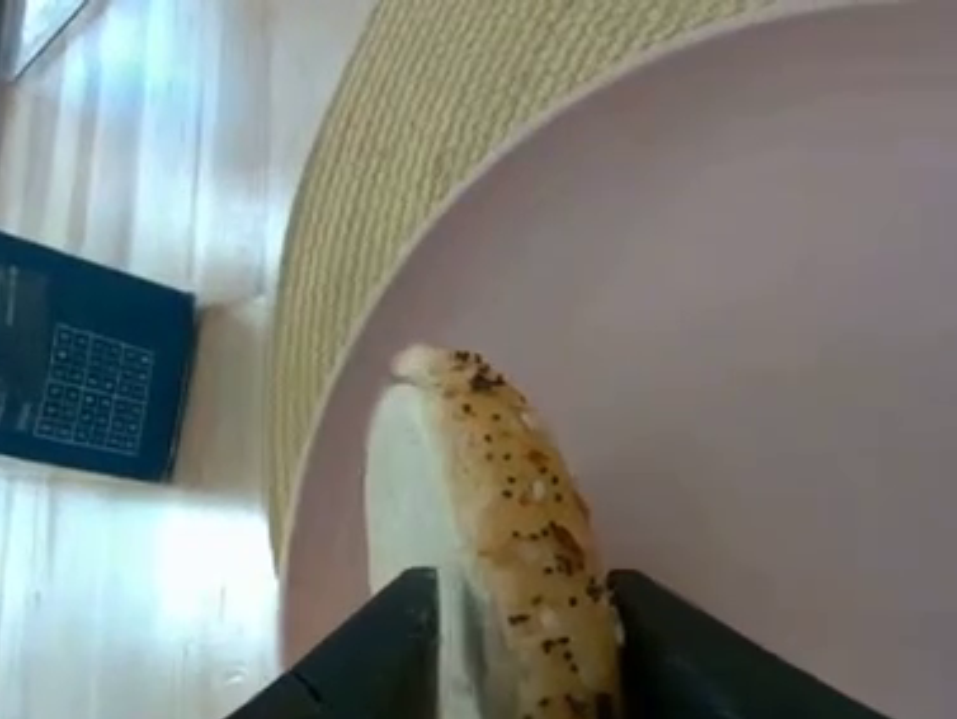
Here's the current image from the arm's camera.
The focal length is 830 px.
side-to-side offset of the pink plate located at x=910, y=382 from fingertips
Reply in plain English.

65 millimeters right, roughly.

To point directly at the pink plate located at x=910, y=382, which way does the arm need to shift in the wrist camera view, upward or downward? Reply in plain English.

It has to go up to point at the pink plate located at x=910, y=382.

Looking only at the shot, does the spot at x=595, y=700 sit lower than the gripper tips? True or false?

True.

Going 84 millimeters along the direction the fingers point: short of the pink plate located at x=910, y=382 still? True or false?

False

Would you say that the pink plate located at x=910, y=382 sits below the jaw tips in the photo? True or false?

False.

